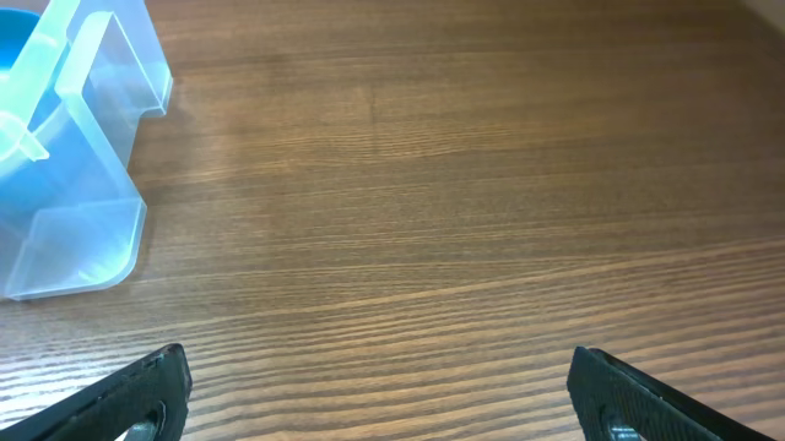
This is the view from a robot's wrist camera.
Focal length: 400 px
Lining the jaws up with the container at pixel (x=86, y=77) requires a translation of 18.2cm to the left and 5.1cm up.
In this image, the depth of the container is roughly 23.5cm.
